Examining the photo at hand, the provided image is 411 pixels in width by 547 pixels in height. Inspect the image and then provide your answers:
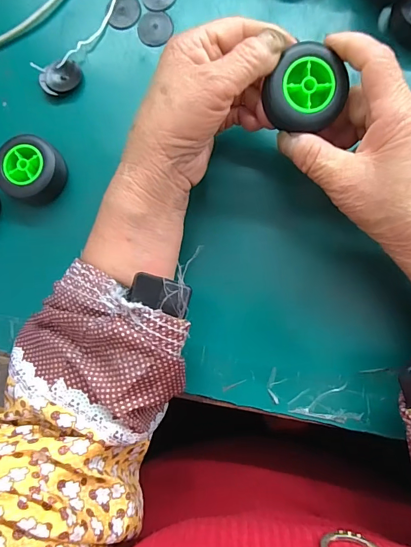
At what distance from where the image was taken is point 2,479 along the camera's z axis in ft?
0.58

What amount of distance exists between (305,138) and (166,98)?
0.08 metres

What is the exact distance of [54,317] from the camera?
0.713ft

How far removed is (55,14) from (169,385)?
1.029 ft

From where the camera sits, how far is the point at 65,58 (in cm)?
30.3

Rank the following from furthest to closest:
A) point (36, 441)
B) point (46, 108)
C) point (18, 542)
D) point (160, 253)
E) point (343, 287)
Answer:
point (46, 108) → point (343, 287) → point (160, 253) → point (36, 441) → point (18, 542)

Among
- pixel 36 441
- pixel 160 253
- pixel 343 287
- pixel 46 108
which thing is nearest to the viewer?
pixel 36 441

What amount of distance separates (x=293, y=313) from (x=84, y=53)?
0.26m

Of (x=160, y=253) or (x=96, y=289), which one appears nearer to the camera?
(x=96, y=289)

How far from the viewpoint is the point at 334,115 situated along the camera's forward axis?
230 mm

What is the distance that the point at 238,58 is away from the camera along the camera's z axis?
20.7 cm

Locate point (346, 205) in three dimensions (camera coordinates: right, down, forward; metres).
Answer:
(0.080, -0.039, 0.214)

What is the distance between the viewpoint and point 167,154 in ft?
0.70

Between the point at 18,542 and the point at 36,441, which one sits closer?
the point at 18,542

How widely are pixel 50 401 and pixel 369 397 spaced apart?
0.668ft

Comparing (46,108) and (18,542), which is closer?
(18,542)

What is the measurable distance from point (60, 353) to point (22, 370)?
0.091 feet

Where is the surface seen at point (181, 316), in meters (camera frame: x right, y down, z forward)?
(-0.013, 0.022, 0.196)

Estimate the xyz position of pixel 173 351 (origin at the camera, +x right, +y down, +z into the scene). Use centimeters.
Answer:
(-1.7, 4.1, 19.9)

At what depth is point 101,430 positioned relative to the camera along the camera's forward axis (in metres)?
0.20

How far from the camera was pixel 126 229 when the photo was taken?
22.3cm

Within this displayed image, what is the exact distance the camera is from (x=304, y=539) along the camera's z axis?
19.1cm

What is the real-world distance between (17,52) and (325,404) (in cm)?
36.4
